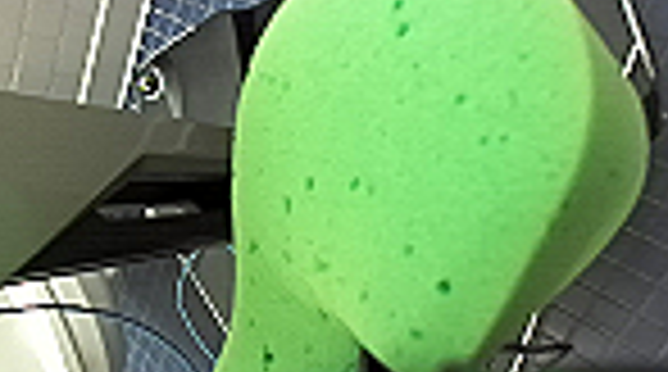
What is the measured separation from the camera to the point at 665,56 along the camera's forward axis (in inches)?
21.71

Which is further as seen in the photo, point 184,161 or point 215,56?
point 215,56

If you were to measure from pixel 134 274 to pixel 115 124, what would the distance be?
1.038m

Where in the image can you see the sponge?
(415, 156)

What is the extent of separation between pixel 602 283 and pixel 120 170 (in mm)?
690

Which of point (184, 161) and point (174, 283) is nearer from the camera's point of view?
point (184, 161)

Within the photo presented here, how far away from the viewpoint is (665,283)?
0.582 metres

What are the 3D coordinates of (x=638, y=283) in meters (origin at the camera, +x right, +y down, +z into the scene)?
(0.456, 0.146, 0.597)

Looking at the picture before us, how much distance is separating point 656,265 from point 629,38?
39.6 centimetres

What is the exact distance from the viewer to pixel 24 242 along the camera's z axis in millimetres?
159

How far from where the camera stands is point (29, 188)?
165 millimetres

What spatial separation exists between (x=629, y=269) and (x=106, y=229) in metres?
0.697

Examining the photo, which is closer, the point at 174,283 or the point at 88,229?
the point at 88,229

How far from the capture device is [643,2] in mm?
554

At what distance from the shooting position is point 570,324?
0.643 m

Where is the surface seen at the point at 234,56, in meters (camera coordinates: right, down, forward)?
(-0.141, -0.183, 0.554)

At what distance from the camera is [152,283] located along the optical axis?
1.064 m

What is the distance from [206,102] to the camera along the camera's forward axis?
0.577m
